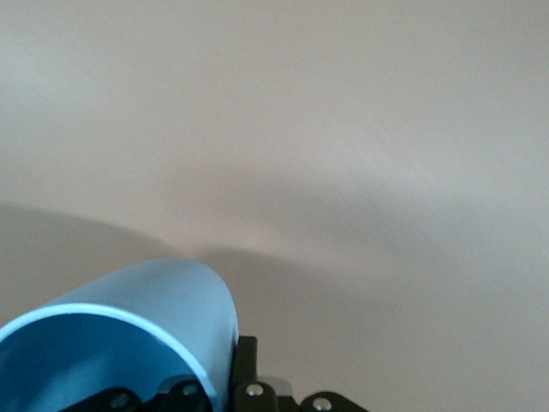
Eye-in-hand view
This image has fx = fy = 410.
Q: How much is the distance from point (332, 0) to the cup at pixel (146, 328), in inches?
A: 8.5 inches.
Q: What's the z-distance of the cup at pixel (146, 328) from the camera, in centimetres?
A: 11.6 centimetres.
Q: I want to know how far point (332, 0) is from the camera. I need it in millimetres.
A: 245 millimetres.
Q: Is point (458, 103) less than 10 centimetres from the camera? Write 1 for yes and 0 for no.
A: 0
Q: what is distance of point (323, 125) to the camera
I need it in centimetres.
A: 25.4 centimetres.
